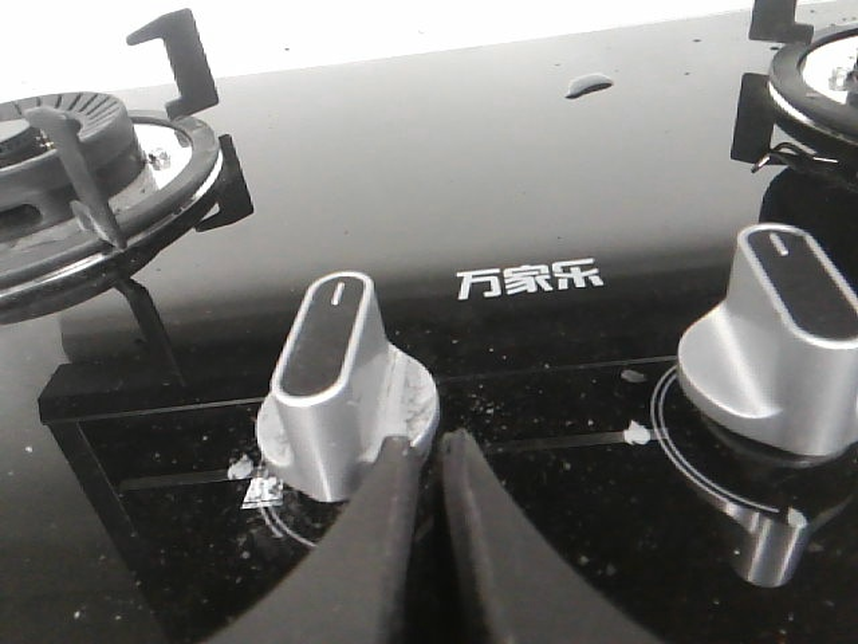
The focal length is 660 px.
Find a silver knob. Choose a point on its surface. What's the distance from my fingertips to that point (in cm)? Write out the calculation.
Where the fingertips would meet: at (427, 483), depth: about 11.6 cm
Silver knob: at (346, 392), depth: about 12.7 cm
Forward = object depth - fingertip depth = 12.7 - 11.6 = 1.1 cm
Right of the fingertips: about -1.6 cm
Down from the fingertips: about -1.4 cm
Distance = sqrt(forward^2 + right^2 + down^2) = sqrt(1.1^2 + (-1.6)^2 + (-1.4)^2) = 2.4 cm
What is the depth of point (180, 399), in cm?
19.8
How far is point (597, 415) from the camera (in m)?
0.171
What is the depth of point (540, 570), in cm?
7.4
